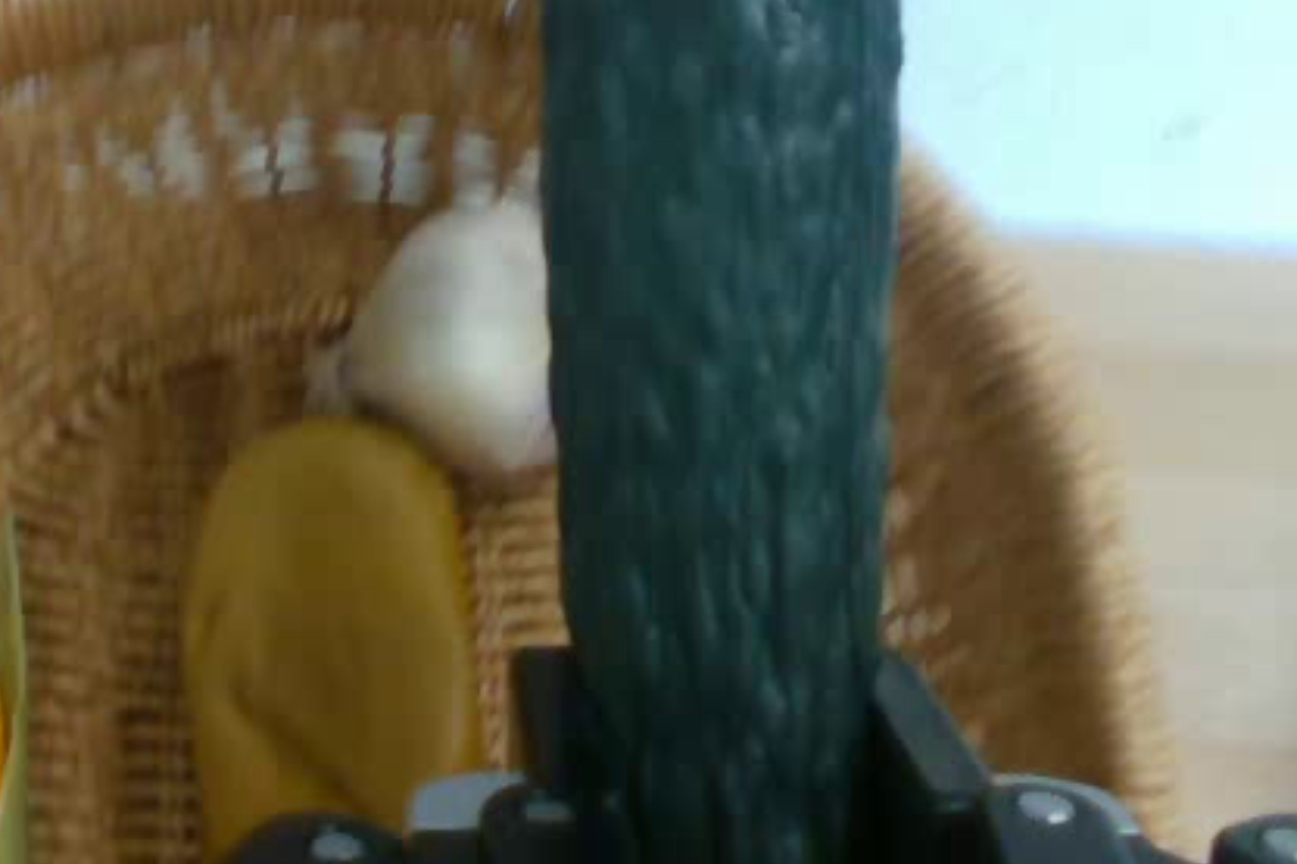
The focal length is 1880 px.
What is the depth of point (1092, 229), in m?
0.37
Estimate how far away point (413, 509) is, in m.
0.30
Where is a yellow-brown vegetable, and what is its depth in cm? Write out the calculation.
Position in the image: (328, 619)
Opposite edges: (185, 647), (467, 615)
Apparent size = sqrt((467 - 185)^2 + (647 - 615)^2) = 284 px
True size: about 4.5 cm
Distance = focal length * true size / apparent size = 1880 * 4.5 / 284 = 29.8 cm
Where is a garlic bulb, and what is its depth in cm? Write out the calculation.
Position in the image: (441, 354)
Opposite edges: (421, 221), (433, 455)
Apparent size = sqrt((433 - 421)^2 + (455 - 221)^2) = 234 px
True size: about 4.1 cm
Distance = focal length * true size / apparent size = 1880 * 4.1 / 234 = 32.9 cm
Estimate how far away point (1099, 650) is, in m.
0.26
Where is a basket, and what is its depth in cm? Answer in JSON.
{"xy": [38, 251], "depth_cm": 35.5}
